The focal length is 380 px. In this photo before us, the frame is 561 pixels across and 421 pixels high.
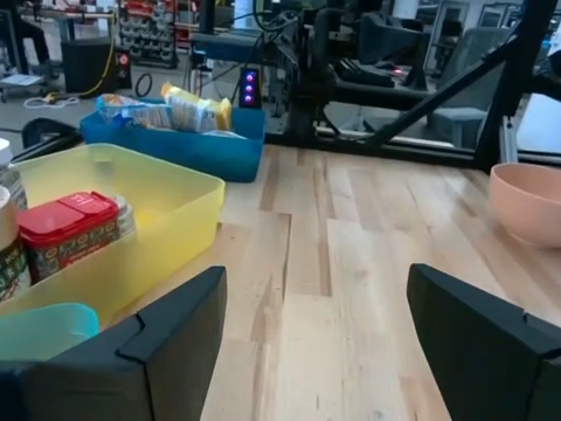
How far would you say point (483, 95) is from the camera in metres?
0.771

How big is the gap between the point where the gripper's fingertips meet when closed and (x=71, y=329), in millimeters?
163

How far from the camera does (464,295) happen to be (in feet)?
0.271

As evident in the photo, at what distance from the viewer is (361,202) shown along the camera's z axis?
535 mm

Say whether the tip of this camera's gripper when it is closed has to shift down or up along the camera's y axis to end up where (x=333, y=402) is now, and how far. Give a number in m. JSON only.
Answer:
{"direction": "down", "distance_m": 0.106}

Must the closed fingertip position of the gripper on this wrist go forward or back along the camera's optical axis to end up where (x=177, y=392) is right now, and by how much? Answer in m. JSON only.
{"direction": "back", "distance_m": 0.039}

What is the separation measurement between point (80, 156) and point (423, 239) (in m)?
0.415

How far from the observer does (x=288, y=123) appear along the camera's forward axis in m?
0.732

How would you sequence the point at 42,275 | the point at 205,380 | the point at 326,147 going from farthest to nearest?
the point at 326,147, the point at 42,275, the point at 205,380

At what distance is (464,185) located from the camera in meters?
0.645

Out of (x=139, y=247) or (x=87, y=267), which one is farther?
(x=139, y=247)

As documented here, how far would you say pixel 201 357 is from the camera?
8.3cm

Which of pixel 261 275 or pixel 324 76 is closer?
pixel 261 275

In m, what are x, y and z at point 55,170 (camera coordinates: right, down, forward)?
(-0.244, -0.044, 0.410)

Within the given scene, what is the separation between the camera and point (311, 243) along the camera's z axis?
1.387ft

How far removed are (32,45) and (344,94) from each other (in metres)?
4.622

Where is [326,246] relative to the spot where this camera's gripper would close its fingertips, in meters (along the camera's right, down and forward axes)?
(0.040, 0.019, 0.312)

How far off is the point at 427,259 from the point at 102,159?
1.289 feet

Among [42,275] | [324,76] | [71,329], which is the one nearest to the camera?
[71,329]

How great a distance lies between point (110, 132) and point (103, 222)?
0.282 metres

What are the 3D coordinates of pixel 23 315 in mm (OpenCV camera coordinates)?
(-135, 55, 198)

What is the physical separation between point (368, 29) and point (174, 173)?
0.323 metres

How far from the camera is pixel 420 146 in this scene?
75.8 centimetres

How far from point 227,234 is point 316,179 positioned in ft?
0.723

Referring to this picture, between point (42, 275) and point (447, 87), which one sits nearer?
point (42, 275)

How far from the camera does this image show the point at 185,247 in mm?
351

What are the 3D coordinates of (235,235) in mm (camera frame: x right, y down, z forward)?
(-50, 28, 421)
